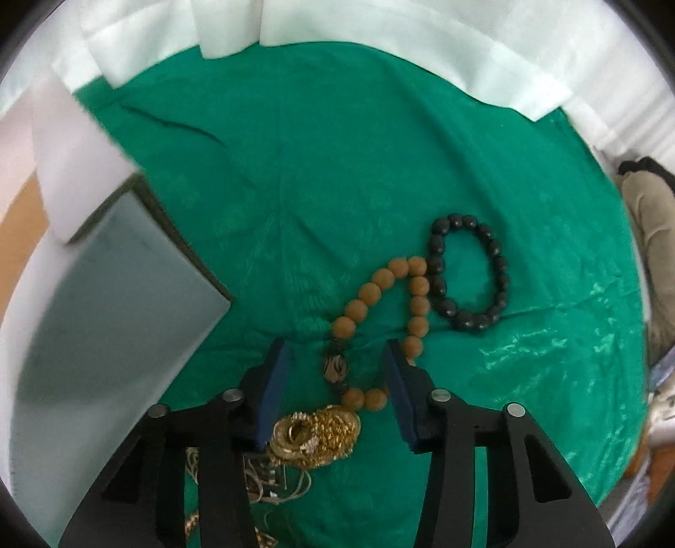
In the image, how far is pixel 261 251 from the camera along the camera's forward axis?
13.5cm

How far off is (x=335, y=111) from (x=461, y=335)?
185mm

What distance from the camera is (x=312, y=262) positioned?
137 mm

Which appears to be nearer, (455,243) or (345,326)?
(345,326)

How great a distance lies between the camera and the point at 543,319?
15.1cm

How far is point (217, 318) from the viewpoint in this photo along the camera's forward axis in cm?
11.7

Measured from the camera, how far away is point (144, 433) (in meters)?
0.051

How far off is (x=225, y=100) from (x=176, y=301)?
0.185 metres

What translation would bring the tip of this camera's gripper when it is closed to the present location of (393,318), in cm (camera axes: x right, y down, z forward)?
(3.1, -1.3, 0.4)

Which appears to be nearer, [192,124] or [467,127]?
[192,124]

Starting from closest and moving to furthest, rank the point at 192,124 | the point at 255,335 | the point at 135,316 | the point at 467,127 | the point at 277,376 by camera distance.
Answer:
the point at 135,316, the point at 277,376, the point at 255,335, the point at 192,124, the point at 467,127

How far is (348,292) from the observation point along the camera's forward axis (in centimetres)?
13.6

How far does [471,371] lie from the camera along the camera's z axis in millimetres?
132

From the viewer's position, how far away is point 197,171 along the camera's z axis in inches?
5.63

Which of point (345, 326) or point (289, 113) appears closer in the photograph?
point (345, 326)

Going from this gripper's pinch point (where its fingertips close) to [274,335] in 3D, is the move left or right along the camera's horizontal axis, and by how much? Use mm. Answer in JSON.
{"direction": "left", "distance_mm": 29}

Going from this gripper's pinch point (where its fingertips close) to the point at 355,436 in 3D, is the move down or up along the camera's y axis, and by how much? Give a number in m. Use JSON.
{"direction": "down", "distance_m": 0.039}

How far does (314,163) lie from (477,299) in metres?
0.136

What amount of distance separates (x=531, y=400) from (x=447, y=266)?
0.398 ft

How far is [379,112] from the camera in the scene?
0.600 feet

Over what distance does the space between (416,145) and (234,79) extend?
17.6cm

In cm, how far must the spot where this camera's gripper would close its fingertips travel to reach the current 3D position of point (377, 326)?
2.4

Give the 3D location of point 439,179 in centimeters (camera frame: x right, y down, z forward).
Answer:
(7.6, -7.2, 17.0)

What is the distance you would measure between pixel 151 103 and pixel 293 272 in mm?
225

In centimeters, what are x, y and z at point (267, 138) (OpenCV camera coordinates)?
(-4.7, -9.7, 15.8)

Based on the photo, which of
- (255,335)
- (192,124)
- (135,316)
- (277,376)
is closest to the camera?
(135,316)

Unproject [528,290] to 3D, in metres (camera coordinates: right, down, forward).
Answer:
(0.145, 0.009, 0.155)
